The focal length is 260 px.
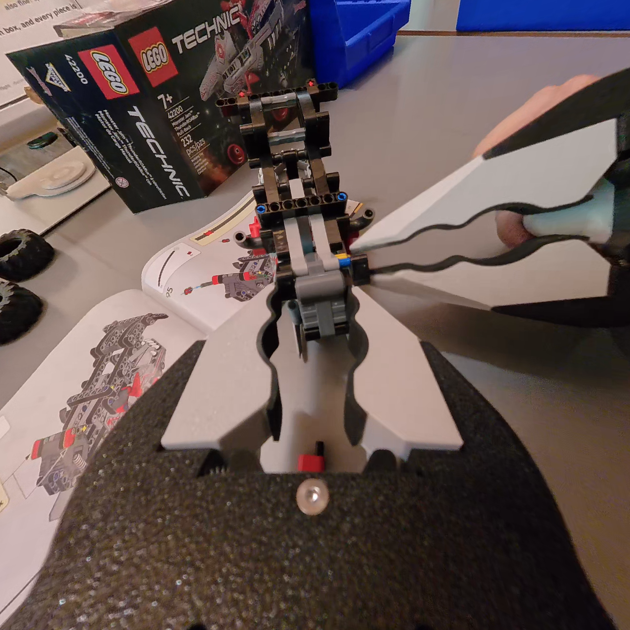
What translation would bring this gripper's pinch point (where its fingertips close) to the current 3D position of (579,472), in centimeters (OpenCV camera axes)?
(13.7, 9.6, -1.6)

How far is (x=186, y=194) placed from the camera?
30.7 centimetres

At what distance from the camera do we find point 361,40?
37.7cm

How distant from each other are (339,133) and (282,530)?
16.17 inches

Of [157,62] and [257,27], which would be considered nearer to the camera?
[157,62]

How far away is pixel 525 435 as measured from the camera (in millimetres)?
148

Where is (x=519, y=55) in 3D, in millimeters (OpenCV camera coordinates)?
(302, -383, 390)

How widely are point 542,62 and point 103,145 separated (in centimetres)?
56.7

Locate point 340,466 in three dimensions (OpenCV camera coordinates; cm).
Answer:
(1.5, 8.8, 15.3)

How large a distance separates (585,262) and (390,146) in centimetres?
27.6

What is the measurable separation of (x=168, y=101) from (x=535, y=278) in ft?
1.039

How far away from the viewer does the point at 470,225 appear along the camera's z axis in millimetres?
234

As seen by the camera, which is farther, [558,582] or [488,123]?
[488,123]

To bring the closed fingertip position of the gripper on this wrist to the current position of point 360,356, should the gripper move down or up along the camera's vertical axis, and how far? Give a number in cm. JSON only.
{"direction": "down", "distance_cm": 3.1}

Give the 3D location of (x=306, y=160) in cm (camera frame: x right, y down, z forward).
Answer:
(-0.6, -10.6, 18.3)

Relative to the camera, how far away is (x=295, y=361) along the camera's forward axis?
0.190 metres

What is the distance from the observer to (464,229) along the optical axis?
0.233 meters

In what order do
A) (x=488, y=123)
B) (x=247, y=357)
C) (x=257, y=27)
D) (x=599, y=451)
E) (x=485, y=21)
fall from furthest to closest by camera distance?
(x=485, y=21) → (x=488, y=123) → (x=257, y=27) → (x=599, y=451) → (x=247, y=357)

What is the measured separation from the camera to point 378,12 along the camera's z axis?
0.456m

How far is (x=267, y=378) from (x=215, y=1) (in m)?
0.354

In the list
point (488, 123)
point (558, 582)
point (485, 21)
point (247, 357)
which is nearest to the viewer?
point (558, 582)

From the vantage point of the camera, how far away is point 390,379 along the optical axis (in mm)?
80

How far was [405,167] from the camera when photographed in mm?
291

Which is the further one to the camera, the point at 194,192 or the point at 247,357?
the point at 194,192

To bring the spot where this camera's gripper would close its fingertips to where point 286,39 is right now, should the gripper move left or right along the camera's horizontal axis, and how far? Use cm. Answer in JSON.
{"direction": "left", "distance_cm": 3.4}

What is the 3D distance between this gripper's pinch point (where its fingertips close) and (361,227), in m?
0.054

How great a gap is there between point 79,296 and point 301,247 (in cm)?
24.5
